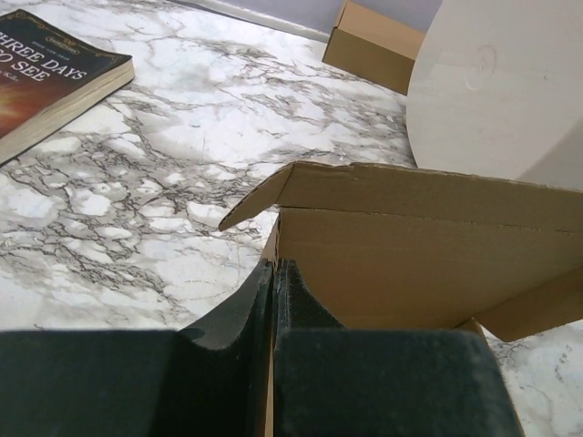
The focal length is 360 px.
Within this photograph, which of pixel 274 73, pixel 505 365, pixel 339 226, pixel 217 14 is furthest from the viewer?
pixel 217 14

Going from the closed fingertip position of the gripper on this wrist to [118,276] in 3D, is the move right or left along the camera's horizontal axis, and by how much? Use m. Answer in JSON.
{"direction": "left", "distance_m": 0.122}

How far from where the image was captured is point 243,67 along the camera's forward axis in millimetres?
439

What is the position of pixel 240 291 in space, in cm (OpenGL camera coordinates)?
(-1.6, -2.0, -10.6)

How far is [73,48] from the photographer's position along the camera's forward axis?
1.190 ft

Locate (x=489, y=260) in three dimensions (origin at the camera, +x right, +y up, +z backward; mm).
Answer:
(106, -20, -193)

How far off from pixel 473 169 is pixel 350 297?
18.1 cm

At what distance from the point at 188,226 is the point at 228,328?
234 mm

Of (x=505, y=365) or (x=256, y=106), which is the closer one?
(x=505, y=365)

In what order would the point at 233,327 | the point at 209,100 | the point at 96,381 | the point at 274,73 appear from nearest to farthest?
1. the point at 96,381
2. the point at 233,327
3. the point at 209,100
4. the point at 274,73

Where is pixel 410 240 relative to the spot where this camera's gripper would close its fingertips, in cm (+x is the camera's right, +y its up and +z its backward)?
(6.2, 1.0, -1.9)

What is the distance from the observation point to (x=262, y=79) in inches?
17.20

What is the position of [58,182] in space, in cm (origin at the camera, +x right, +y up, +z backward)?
(-19.3, 3.3, -28.9)

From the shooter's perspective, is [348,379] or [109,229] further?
[109,229]

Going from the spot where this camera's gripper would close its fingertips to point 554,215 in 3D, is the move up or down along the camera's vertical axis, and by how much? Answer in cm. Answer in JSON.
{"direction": "up", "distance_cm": 2.2}

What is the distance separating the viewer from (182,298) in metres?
0.265

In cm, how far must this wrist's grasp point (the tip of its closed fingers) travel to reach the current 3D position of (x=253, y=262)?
15.1

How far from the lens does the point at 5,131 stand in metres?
0.279

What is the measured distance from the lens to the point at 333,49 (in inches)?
18.81

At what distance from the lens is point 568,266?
205 millimetres

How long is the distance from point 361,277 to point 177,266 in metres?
0.151

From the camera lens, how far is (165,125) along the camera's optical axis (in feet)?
1.160

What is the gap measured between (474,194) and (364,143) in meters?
0.292

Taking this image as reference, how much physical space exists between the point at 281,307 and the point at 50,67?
0.377 metres

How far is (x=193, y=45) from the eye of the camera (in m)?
0.439

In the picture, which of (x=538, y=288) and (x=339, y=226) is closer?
(x=339, y=226)

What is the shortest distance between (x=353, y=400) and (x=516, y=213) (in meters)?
0.158
